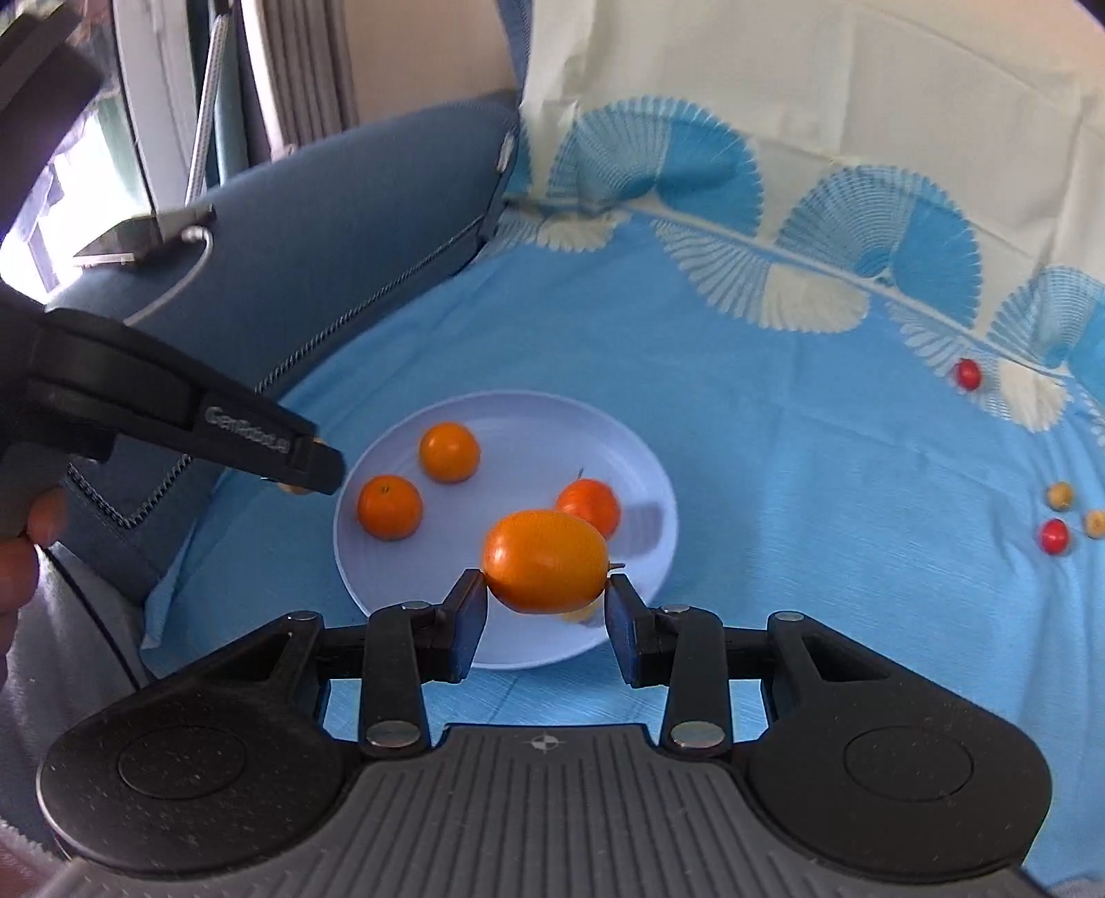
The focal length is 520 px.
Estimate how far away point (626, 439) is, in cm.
32.4
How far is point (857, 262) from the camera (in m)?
0.490
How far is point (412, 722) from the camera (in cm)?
6.1
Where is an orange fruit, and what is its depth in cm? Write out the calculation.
Pixel: (389, 503)
Edge pixels: (389, 474), (389, 540)
Size in the image = 540 - 474 = 66 px
Actual size ≈ 3.7 cm
Depth = focal length × actual size / size in the image = 520 × 3.7 / 66 = 29.2 cm
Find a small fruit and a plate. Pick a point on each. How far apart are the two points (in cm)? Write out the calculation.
Small fruit: pixel (588, 500), depth ≈ 28.2 cm
Plate: pixel (539, 441), depth ≈ 34.2 cm
Difference across the image ≈ 4.5 cm
Depth difference = 34.2 - 28.2 = 6.0 cm
Total distance = √(difference across the image² + depth difference²) = √(4.5² + 6.0²) = 7.5 cm
